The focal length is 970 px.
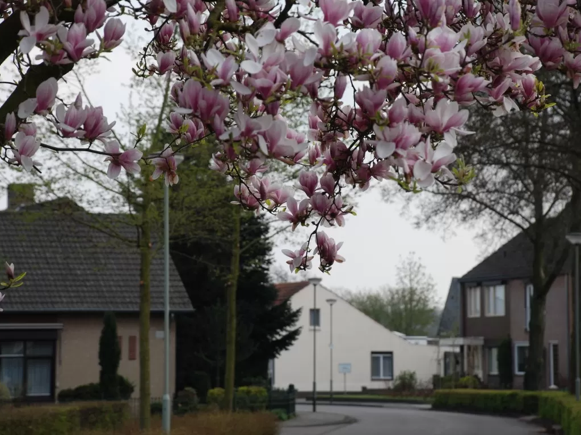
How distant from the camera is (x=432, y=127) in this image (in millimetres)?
3490

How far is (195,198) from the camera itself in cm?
2358

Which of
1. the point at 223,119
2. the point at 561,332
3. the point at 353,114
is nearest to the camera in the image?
the point at 223,119

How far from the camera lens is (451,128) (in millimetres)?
3474

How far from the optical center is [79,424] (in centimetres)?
1902

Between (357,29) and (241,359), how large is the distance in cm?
3187

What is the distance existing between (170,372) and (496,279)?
26107 mm

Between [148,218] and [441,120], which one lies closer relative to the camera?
[441,120]

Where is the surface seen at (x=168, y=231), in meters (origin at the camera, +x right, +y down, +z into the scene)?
(-2.73, 0.31, 21.73)

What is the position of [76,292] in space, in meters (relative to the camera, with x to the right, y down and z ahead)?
(-7.41, 2.61, 33.72)

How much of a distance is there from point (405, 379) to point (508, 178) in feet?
109

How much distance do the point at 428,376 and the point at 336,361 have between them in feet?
23.5

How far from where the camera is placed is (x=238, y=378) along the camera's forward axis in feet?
122

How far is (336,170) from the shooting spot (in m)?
4.47

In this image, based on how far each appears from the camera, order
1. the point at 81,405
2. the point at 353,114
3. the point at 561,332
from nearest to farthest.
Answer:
the point at 353,114 < the point at 81,405 < the point at 561,332

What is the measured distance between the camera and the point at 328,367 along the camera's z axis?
65.4 meters

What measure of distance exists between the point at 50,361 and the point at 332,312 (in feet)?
111

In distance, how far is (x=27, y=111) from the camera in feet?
11.7

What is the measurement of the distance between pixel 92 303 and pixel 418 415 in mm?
13600

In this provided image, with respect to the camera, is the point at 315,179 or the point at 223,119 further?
the point at 315,179

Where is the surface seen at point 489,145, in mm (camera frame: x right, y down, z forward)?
(4630, -1671, 22555)

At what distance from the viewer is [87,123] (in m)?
3.76

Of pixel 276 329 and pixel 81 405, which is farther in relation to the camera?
pixel 276 329
